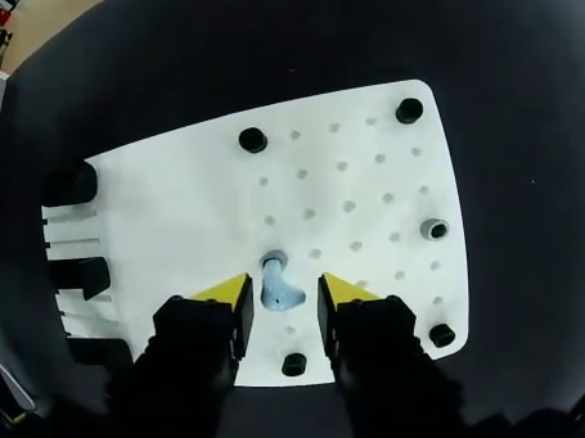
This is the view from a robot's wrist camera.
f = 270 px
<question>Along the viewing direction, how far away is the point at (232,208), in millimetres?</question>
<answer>137 mm.</answer>
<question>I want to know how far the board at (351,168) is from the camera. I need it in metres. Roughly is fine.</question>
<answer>0.13 m.</answer>
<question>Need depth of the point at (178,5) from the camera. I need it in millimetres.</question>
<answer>144 mm.</answer>
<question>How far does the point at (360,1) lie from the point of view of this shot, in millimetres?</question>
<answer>127 mm.</answer>
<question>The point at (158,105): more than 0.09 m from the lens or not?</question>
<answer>Yes.</answer>
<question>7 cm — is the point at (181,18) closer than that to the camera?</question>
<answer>No.</answer>
